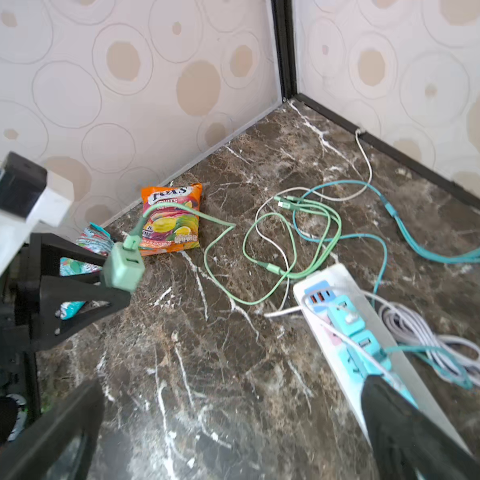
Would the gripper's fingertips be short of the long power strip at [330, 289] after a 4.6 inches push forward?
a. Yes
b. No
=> a
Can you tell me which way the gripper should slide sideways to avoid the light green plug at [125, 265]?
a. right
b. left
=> a
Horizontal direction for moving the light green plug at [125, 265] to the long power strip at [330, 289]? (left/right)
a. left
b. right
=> b
